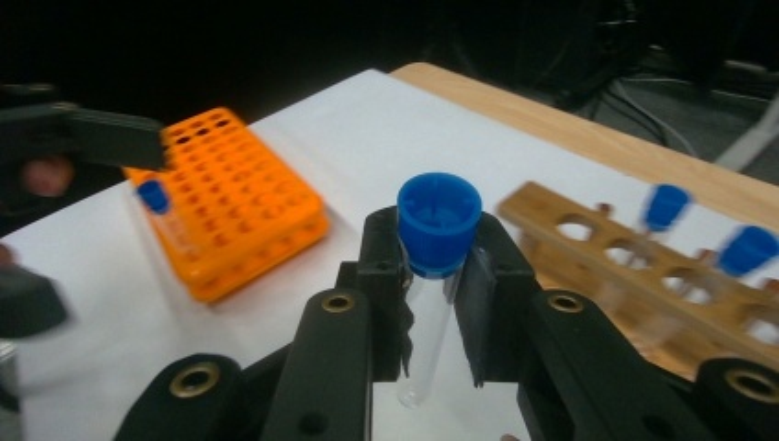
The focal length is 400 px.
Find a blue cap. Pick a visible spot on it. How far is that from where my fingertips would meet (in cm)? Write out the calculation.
Where the fingertips would meet: pixel (420, 243), depth ≈ 11.2 cm
Blue cap: pixel (440, 201), depth ≈ 7.0 cm
Forward = object depth - fingertip depth = 7.0 - 11.2 = -4.2 cm
Right of the fingertips ≈ 0.0 cm
Down from the fingertips ≈ -1.0 cm
Straight-line distance = sqrt(forward^2 + right^2 + down^2) = sqrt((-4.2)^2 + 0.0^2 + (-1.0)^2) = 4.3 cm
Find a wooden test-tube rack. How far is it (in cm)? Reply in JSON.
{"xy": [715, 318], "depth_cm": 18.0}
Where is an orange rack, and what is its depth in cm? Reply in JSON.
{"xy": [250, 210], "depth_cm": 33.0}
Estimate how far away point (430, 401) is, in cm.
25.1
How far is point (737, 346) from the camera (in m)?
0.175
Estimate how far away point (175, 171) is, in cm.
38.5
